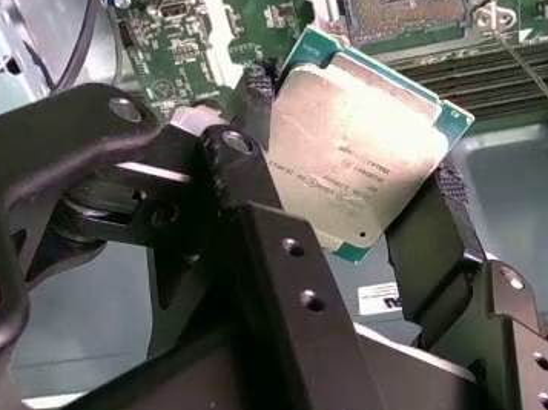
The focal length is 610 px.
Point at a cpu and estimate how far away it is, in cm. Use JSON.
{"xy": [358, 166], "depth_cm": 14.8}
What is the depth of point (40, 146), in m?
0.09
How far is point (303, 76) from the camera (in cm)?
13.6
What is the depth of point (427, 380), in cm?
8.8
